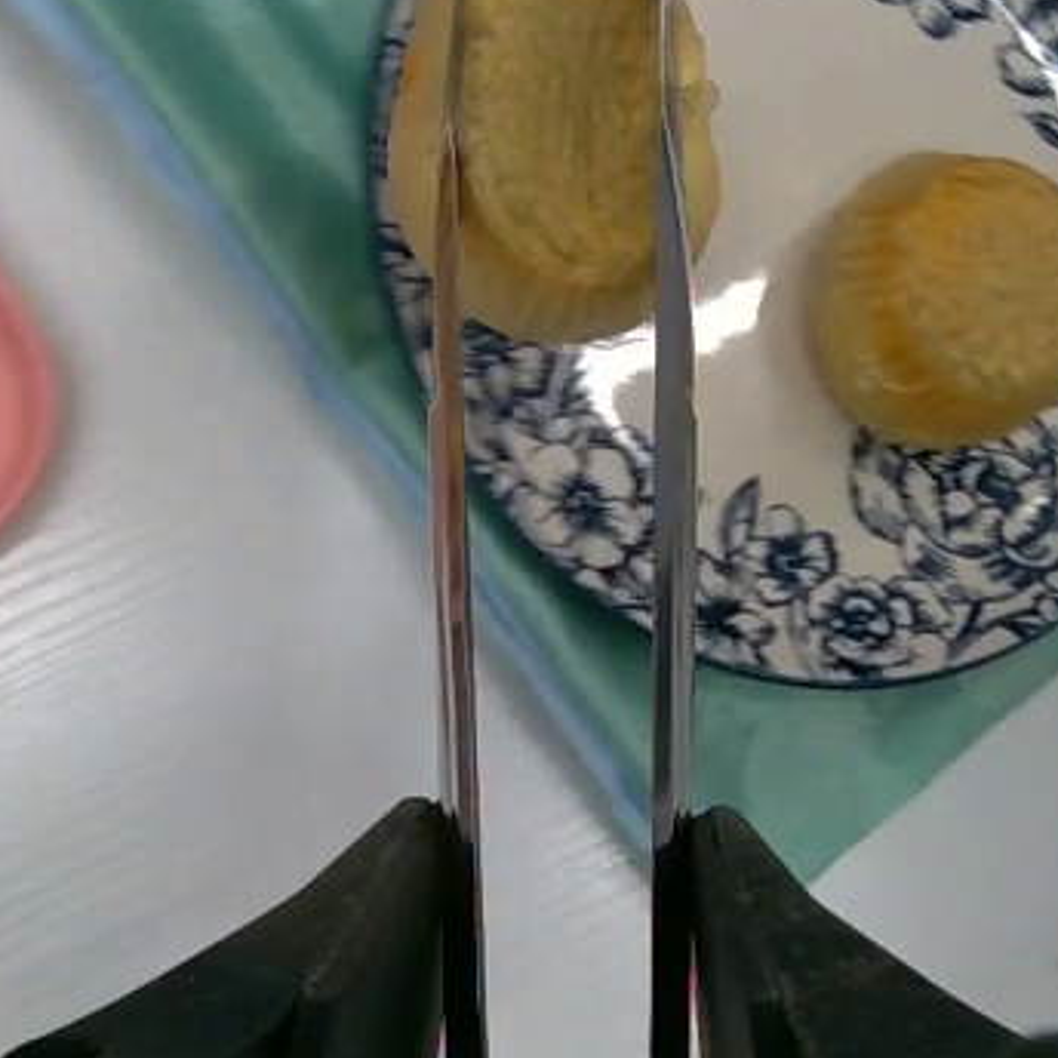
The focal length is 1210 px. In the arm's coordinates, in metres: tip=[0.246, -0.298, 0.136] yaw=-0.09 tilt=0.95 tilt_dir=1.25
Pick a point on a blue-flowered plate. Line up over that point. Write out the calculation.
Blue-flowered plate: pixel (862, 561)
Where the gripper would land: (430, 774)
Error right in the image ~ 0.101 m
Error up in the image ~ 0.048 m
Image right, in the arm's axes = (cos(yaw), sin(yaw)) = (cos(-0.09), sin(-0.09)) = (0.996, -0.090)
Image up, in the arm's axes = (-sin(yaw), cos(yaw)) = (0.090, 0.996)
Move = error right * image right + error up * image up = 0.101 * (0.996, -0.090) + 0.048 * (0.090, 0.996) = (0.105, 0.039) m
Goal = tip + move = (0.246, -0.298) + (0.105, 0.039) = (0.351, -0.259) m
Distance to move = sqrt(0.105**2 + 0.039**2) = 0.112 m
Already lined up (within 0.02 m)? 0.112 >= 0.02, so no
